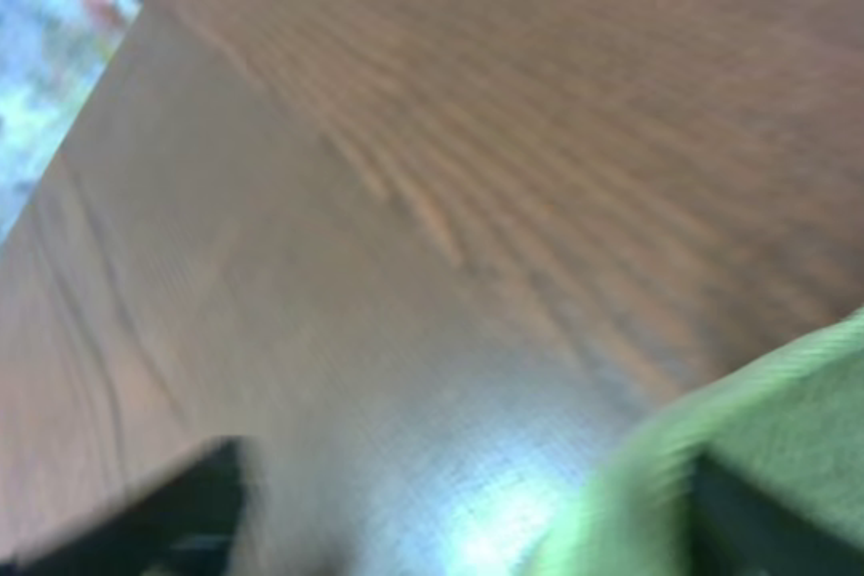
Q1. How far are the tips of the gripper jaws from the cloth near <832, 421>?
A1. about 0.11m

